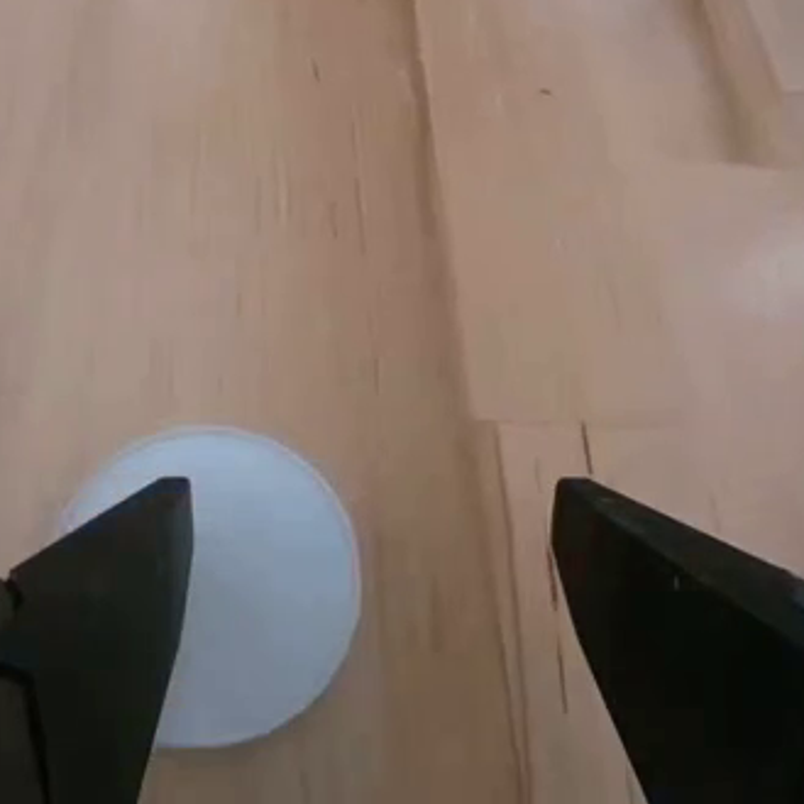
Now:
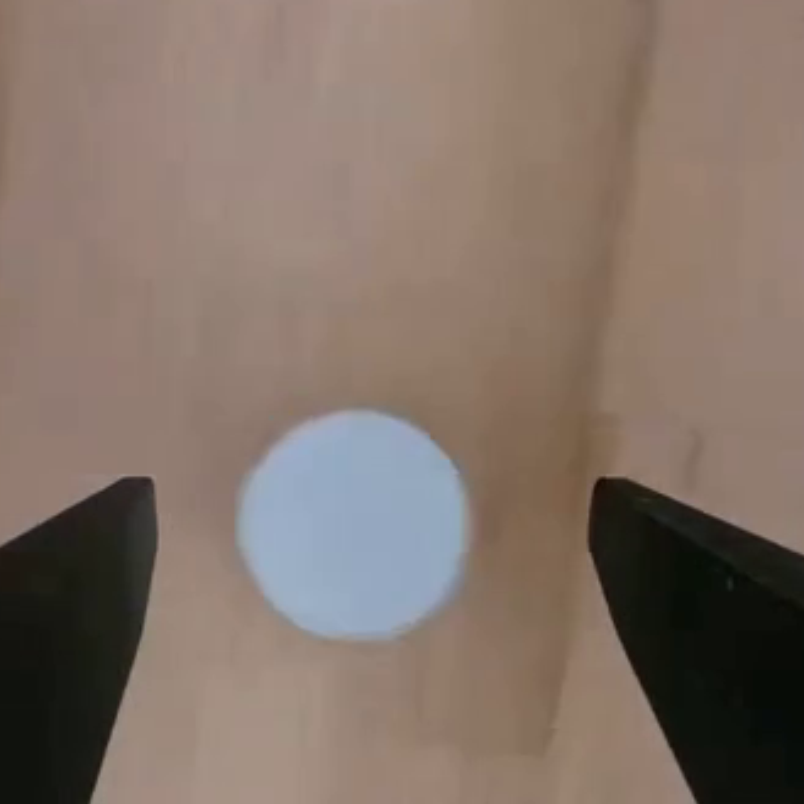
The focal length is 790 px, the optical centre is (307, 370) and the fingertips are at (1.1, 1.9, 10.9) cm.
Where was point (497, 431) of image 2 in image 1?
[365, 435]
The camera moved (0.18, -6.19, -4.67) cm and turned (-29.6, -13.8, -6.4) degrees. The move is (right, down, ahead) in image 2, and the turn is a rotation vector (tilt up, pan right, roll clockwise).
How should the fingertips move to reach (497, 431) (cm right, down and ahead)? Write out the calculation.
Same point in image 1: (365, 435)
Lens distortion: small
With the camera's turn undone = (365, 435) rotated by (29.6, 13.8, 6.4) degrees = (601, 14)
Parallax in y = 14 - 431 = -417 px
Pixels from centre = 14 - 370 = -356 px
Depth = (focal length * move down - pixels from centre * move ahead) / parallax = (790 * (-6.19) - (-356) * (-4.67)) / (-417) = (-4890.1 - 1662.52) / (-417) = -6552.62 / (-417) = 15.7 cm
Right of the camera = (x - centre x) * depth / focal length = (497 - 307) * 15.7 / 790 = 3.8 cm
Down from the camera = (y - centre y) * depth / focal length = (431 - 370) * 15.7 / 790 = 1.2 cm
From the fingertips = (right, down, depth) - fingertips = (3.8, 1.2, 15.7) - (1.1, 1.9, 10.9) = (2.7, -0.7, 4.8) cm
Would closing now pinch that exact spot? no
